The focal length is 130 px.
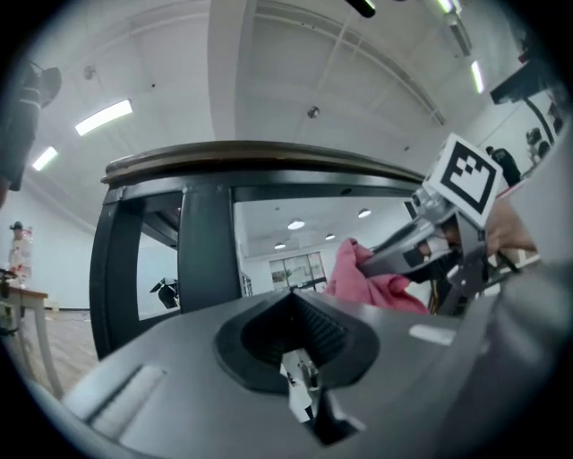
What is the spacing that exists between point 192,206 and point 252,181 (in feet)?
0.259

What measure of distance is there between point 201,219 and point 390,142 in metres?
4.077

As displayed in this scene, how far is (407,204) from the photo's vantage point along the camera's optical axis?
14.702ft

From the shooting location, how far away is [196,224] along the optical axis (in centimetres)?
12.4

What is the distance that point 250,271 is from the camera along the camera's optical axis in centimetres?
651.0

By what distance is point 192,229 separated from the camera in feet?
0.398

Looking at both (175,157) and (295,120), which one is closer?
(175,157)

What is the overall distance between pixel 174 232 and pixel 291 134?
240.2 centimetres

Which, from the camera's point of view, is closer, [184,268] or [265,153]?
[184,268]

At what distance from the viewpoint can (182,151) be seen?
144mm

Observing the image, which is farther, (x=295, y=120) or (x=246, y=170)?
(x=295, y=120)

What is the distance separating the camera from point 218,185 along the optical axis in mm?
150

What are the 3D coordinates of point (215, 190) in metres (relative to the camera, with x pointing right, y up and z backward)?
(-0.083, 0.037, -0.146)

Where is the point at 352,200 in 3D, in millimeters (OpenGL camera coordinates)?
(2295, 766, -4377)

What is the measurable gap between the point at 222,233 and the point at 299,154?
0.505 feet

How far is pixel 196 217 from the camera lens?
0.417 feet

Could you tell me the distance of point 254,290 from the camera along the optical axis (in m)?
6.159
